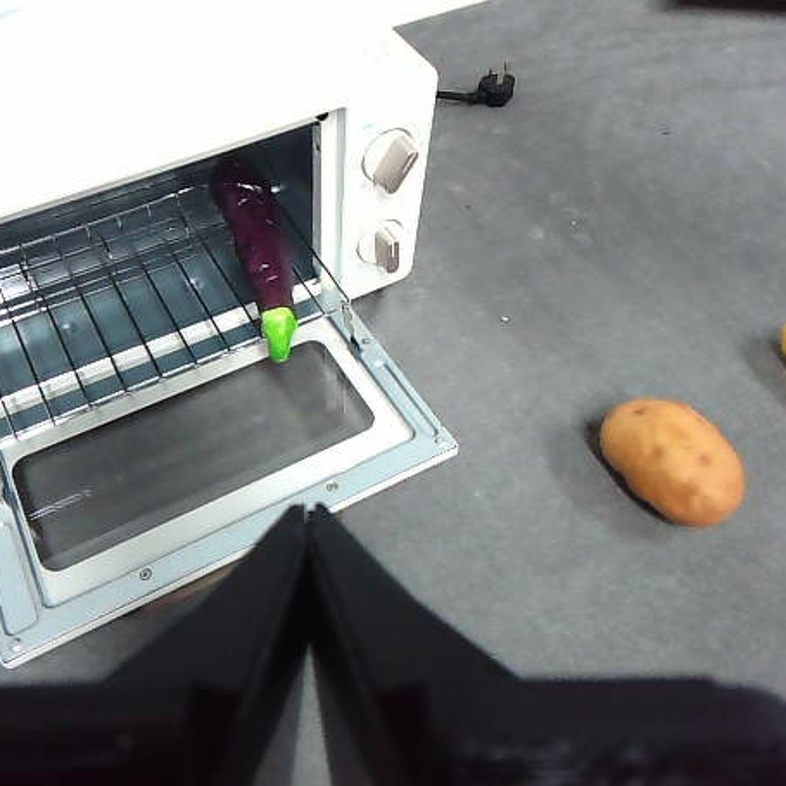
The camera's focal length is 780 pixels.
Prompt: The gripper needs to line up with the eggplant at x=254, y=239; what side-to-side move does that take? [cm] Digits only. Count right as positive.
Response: -3.5

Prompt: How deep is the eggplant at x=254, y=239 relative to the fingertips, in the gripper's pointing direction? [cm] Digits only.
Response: 40.6

